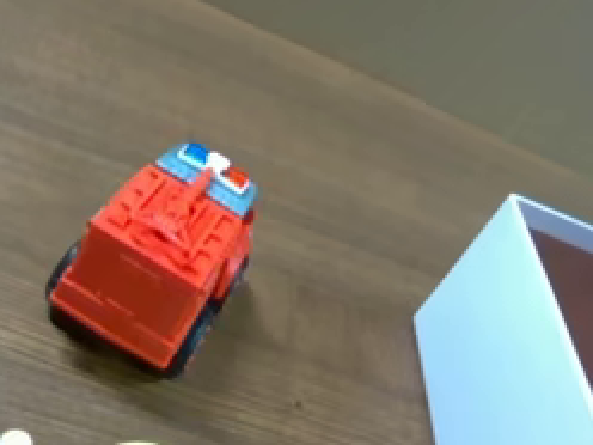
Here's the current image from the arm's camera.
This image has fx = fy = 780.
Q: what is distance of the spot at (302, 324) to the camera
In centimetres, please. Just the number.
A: 37.8
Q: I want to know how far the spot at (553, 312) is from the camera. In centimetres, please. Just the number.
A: 31.0
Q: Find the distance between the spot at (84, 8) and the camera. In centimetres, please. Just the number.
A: 50.6
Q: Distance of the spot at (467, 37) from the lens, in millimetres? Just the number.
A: 612
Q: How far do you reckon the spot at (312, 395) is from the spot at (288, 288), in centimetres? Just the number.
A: 6.4
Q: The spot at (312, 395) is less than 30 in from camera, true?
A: yes
